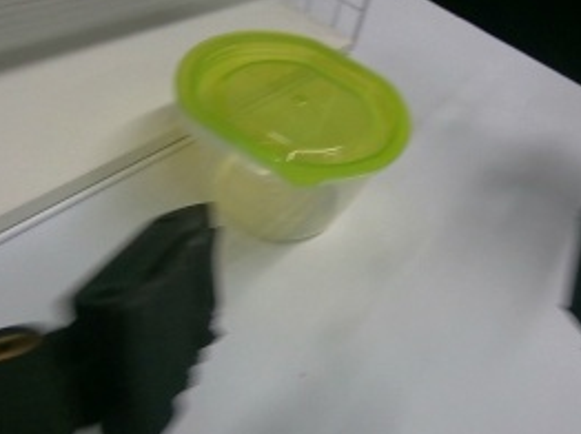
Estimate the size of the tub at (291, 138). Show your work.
Physical size: about 10.2 cm
Edge pixels: (268, 31), (330, 220)
Size in pixels = sqrt((330 - 268)^2 + (220 - 31)^2) = 199 px
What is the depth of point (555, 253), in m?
0.30
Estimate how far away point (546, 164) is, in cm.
36.7
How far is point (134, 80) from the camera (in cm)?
26.3
